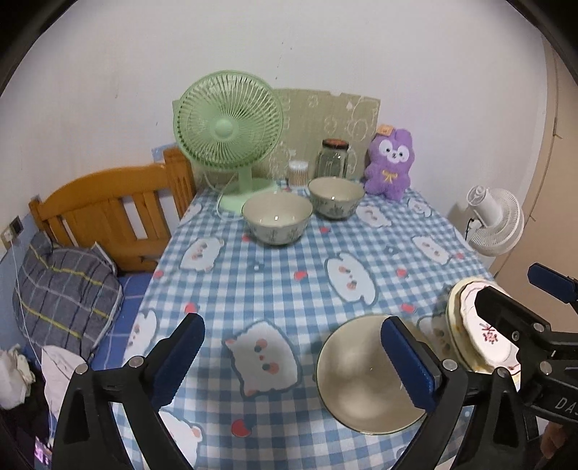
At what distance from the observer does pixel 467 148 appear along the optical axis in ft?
1.904

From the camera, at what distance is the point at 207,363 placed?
24.1 cm

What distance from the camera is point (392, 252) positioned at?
0.408 meters

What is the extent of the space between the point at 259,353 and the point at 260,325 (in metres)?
0.041

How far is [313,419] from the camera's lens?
0.637 ft

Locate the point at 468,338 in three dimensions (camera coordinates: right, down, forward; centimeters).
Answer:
(23.0, 11.2, 20.4)

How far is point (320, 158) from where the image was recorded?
21.52 inches

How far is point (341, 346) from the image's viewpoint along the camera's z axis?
0.209 m

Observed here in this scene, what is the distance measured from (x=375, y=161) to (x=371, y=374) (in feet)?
1.792

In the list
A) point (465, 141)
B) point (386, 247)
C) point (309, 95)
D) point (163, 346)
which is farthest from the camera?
point (465, 141)

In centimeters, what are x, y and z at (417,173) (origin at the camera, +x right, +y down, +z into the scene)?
(44.6, -27.9, 65.9)

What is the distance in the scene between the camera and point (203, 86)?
28.7 centimetres

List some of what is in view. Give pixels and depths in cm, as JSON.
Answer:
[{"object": "green fan", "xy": [227, 130], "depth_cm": 34.1}]

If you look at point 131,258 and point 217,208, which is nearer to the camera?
point 217,208

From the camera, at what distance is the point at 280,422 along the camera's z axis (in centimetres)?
19.1

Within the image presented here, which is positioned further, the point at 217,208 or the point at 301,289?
the point at 217,208

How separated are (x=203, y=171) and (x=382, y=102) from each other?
0.577 m

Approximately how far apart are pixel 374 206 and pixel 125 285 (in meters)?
0.901
